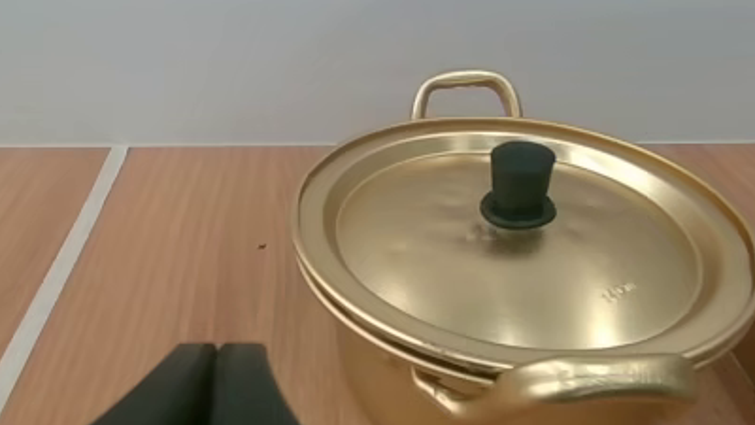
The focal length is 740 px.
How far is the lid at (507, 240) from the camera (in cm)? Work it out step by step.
Physical size ≈ 16.9 cm
Endpoints: (332, 152), (723, 349)
Size in pixels = sqrt((723 - 332)^2 + (349 - 152)^2) = 438 px
Distance from the camera = focal length * physical size / size in pixels = 740 * 16.9 / 438 = 28.6 cm
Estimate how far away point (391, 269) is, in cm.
25.9
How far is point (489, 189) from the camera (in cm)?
29.6
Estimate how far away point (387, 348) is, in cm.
23.1
